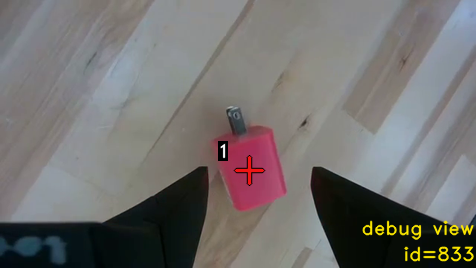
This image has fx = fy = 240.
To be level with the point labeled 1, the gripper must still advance 2 centimetres.
